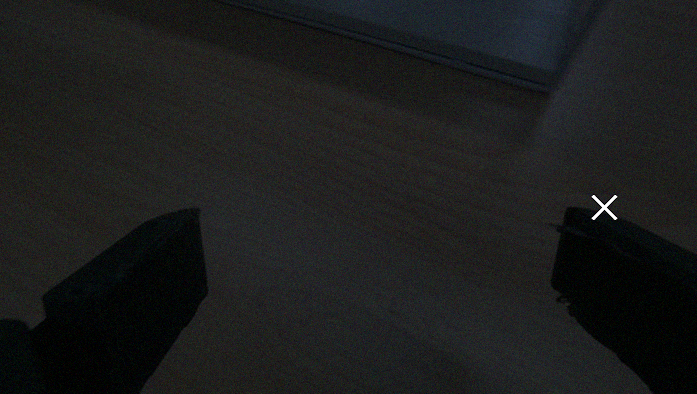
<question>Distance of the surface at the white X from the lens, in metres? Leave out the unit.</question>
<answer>0.190</answer>
